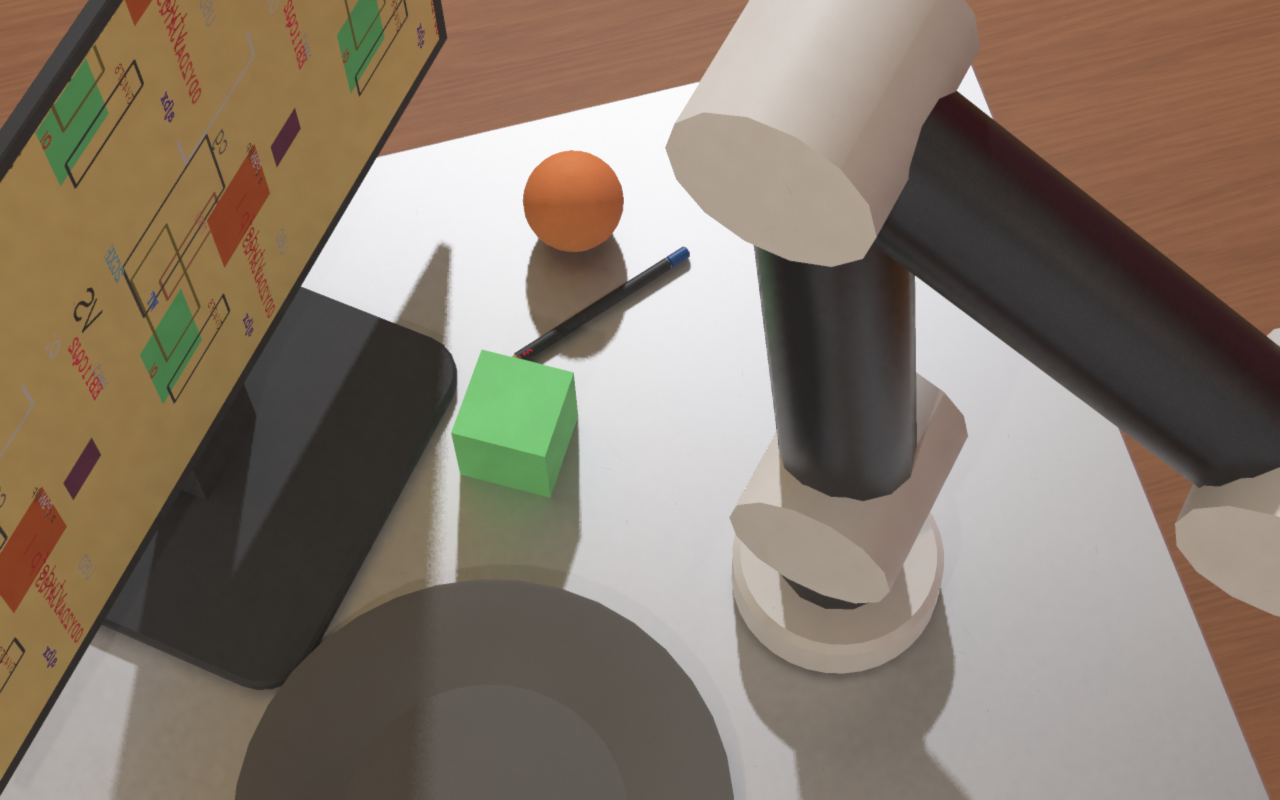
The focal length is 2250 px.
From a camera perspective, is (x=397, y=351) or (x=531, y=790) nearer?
(x=531, y=790)

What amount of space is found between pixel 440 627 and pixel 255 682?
3.88 inches

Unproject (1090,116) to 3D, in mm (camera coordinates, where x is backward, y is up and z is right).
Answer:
(-2209, 278, 443)

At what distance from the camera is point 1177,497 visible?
202.3 cm

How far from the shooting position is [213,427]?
1147mm

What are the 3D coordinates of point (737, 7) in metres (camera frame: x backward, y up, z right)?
(-2.278, 0.398, 0.099)

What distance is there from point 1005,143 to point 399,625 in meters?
0.480

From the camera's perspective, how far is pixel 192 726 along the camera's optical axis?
3.792ft

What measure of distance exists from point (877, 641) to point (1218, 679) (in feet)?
0.591

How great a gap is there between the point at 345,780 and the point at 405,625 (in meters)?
0.085

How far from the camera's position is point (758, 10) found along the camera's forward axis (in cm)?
79.7

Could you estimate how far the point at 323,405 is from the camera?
1.227 meters

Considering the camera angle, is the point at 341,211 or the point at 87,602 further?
the point at 341,211

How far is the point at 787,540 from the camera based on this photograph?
3.453 ft

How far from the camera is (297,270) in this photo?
46.25 inches

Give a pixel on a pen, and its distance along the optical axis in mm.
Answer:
(602, 304), 1255 mm

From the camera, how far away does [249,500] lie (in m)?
1.202

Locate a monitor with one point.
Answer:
(163, 326)

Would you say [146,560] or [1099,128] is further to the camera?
[1099,128]
